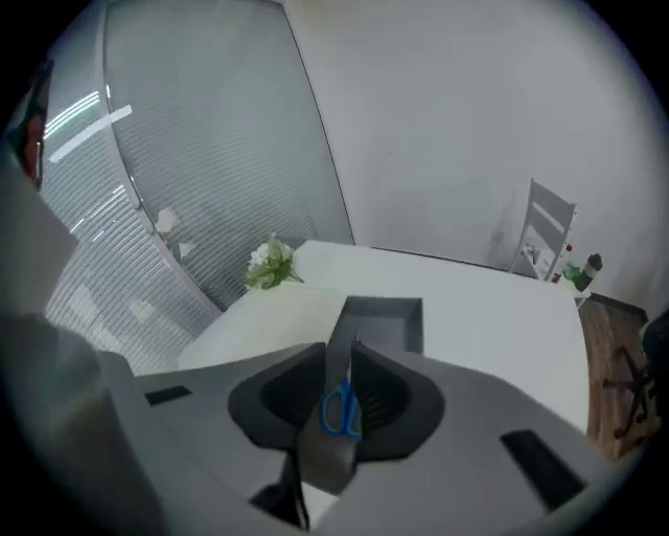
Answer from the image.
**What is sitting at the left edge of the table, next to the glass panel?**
White flowers with green leaves

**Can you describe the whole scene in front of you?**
My gripper is holding blue-handled scissors above a white table with a grey open container on it and white flowers with green leaves at its left edge. To the left is a large glass panel with a pattern of fine horizontal lines, and behind the table is a plain pale wall. On the right there are a small chair-shaped object, some bottles and a strip of wooden floor.

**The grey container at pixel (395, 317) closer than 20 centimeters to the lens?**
No.

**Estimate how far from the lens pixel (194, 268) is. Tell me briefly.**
Depth: 52.4 centimeters.

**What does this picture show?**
A gripper holds a pair of scissors with blue handles over a white table that has a grey container and a bunch of white flowers on it.

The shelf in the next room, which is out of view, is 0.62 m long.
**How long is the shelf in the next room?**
0.62 m

